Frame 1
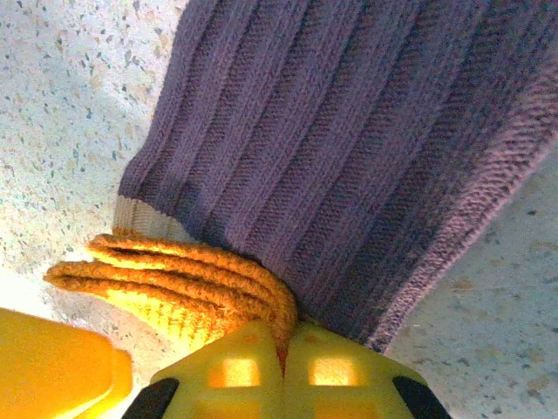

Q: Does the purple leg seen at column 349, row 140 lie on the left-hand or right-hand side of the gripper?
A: Right
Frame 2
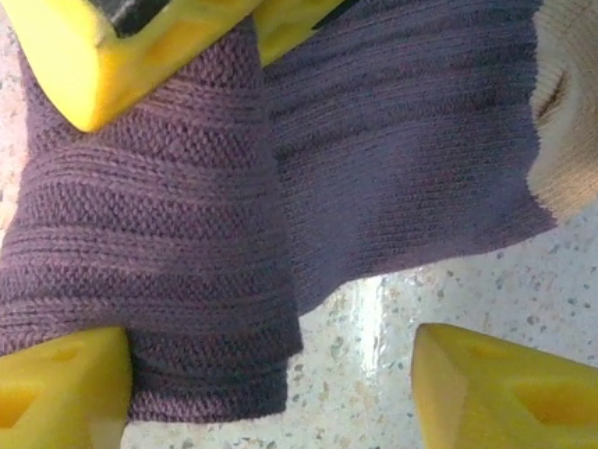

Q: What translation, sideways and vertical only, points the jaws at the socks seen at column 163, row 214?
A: Left 1.7 centimeters, up 2.5 centimeters
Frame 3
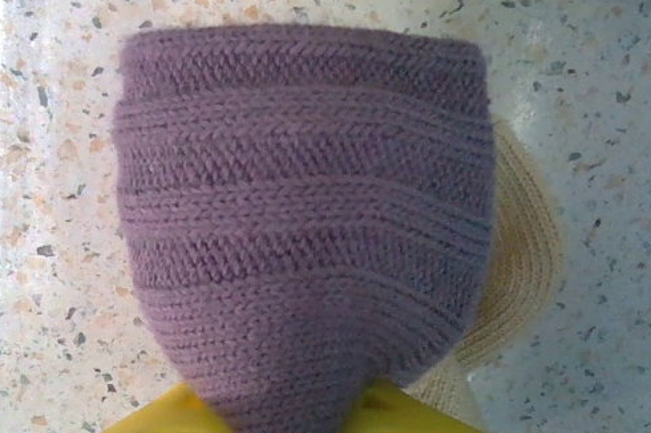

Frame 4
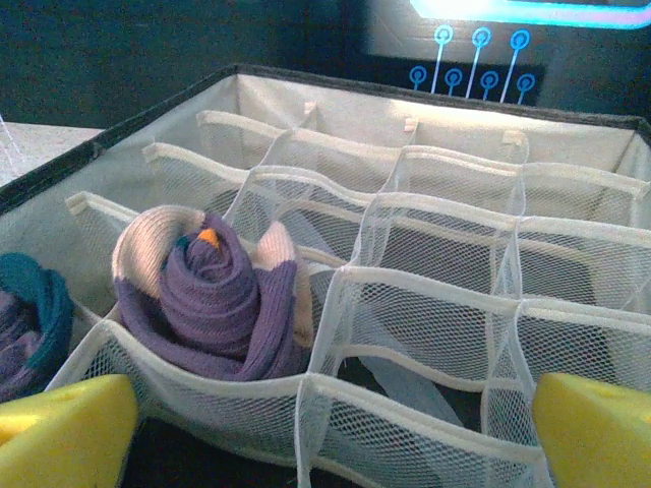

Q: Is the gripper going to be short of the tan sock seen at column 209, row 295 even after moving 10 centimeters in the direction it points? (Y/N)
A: N
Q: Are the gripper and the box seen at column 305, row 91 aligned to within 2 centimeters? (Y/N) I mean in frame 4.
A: N
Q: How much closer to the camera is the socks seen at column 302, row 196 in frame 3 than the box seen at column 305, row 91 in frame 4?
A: 24.4 centimeters
